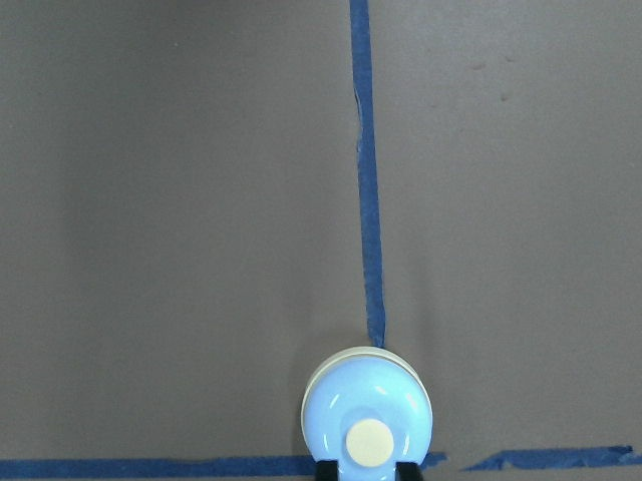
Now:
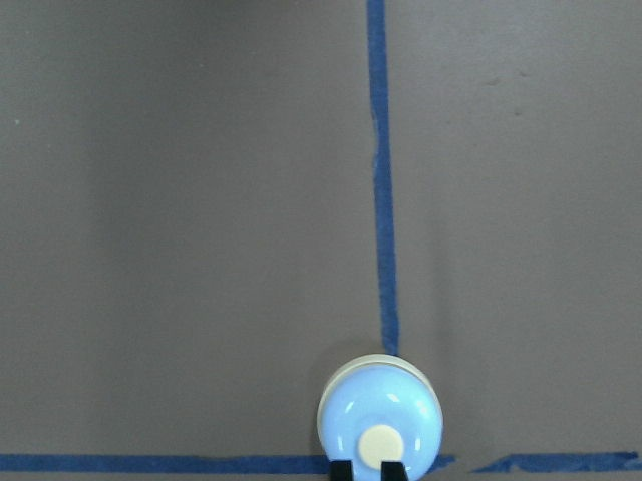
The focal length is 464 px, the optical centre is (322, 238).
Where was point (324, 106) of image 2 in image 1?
[306, 89]
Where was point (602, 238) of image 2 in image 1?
[591, 225]
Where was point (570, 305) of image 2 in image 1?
[560, 293]
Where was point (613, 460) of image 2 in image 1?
[608, 455]
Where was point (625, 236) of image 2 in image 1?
[614, 222]
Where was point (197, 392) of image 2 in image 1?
[170, 390]
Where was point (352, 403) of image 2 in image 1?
[337, 397]
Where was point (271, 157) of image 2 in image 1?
[250, 142]
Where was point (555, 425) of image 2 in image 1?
[547, 418]
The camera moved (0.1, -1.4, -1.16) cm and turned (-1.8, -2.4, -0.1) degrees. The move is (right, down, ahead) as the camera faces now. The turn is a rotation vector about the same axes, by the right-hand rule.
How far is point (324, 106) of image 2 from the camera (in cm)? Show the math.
Match in image 1: (306, 89)
Lens distortion: small
Corrected for the turn = (306, 89) rotated by (1.8, 2.4, 0.1) degrees = (326, 73)
Parallax in y = 73 - 106 = -33 px
Pixels from centre = 73 - 238 = -165 px
Depth = (focal length * move down - pixels from centre * move ahead) / parallax = (464 * (-1.4) - (-165) * (-1.16)) / (-33) = (-649.6 - 191.4) / (-33) = -841 / (-33) = 25.5 cm
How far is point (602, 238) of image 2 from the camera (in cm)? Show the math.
Match in image 1: (591, 225)
Lens distortion: small
Corrected for the turn = (591, 225) rotated by (1.8, 2.4, 0.1) degrees = (618, 210)
Parallax in y = 210 - 238 = -28 px
Pixels from centre = 210 - 238 = -28 px
Depth = (focal length * move down - pixels from centre * move ahead) / parallax = (464 * (-1.4) - (-28) * (-1.16)) / (-28) = (-649.6 - 32.48) / (-28) = -682.08 / (-28) = 24.4 cm
